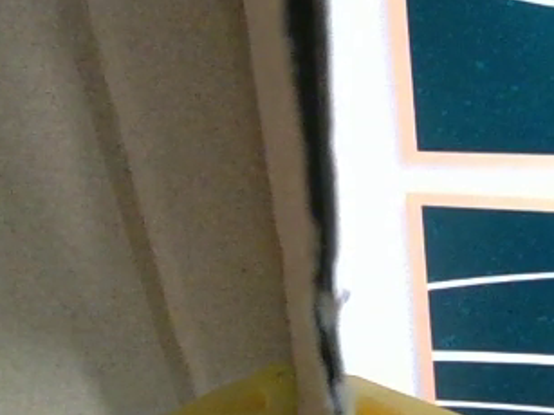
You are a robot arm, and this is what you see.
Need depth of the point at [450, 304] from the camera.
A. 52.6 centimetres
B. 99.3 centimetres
A.
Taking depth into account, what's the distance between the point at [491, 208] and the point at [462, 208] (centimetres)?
1.9 centimetres.
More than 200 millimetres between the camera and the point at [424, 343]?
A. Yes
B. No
A.
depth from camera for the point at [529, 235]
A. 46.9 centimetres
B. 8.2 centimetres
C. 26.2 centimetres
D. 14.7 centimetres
A.
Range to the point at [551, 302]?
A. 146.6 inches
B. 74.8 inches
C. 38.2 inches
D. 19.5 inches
D.
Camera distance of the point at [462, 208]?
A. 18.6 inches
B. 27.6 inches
A.
